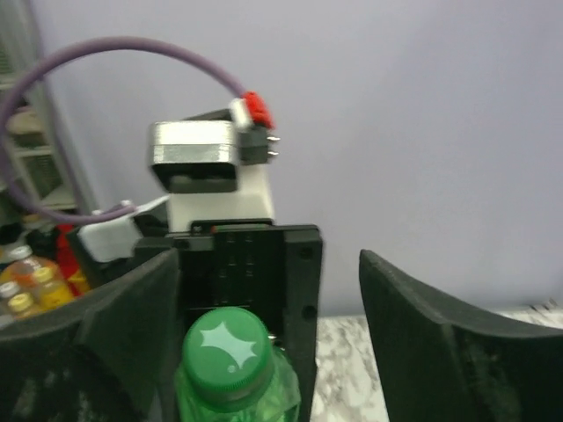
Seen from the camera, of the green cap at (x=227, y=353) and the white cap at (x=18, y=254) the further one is the white cap.
